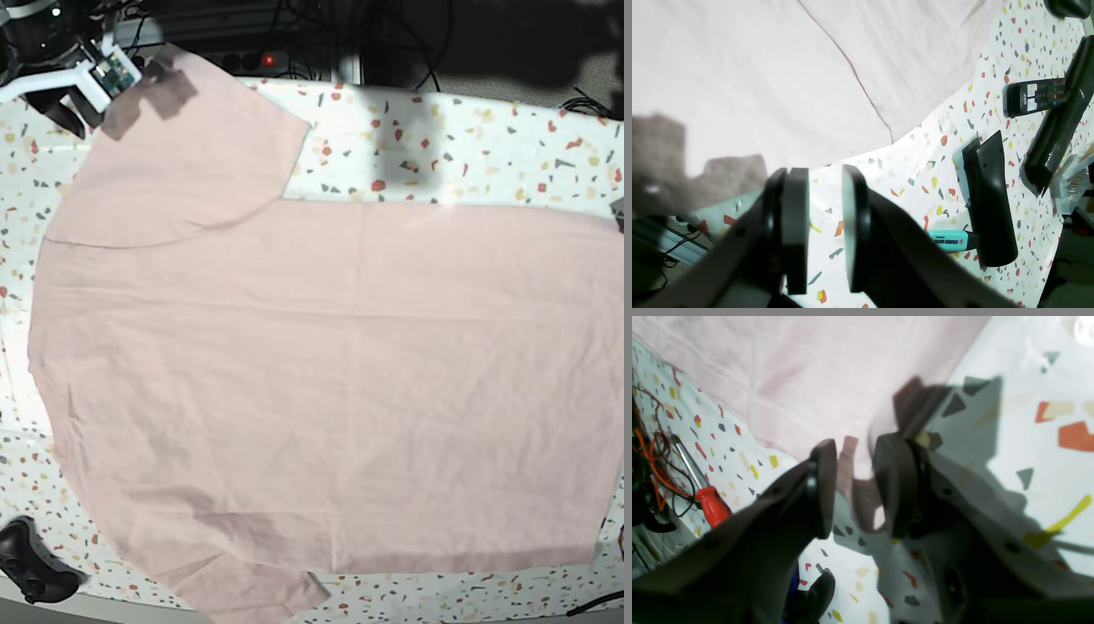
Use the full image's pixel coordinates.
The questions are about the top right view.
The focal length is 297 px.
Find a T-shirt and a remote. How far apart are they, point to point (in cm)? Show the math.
T-shirt: at (719, 80), depth ≈ 20.0 cm
Remote: at (1036, 94), depth ≈ 41.7 cm
Gap across the image ≈ 37.7 cm
Depth gap = 41.7 - 20.0 = 21.7 cm
Total distance = sqrt(gap across the image^2 + depth gap^2) = sqrt(37.7^2 + 21.7^2) = 43.5 cm
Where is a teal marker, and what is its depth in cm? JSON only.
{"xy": [949, 239], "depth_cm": 34.9}
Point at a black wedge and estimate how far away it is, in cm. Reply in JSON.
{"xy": [989, 200], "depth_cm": 37.7}
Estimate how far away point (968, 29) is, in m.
0.351
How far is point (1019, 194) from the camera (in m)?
0.459
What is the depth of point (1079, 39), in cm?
51.2
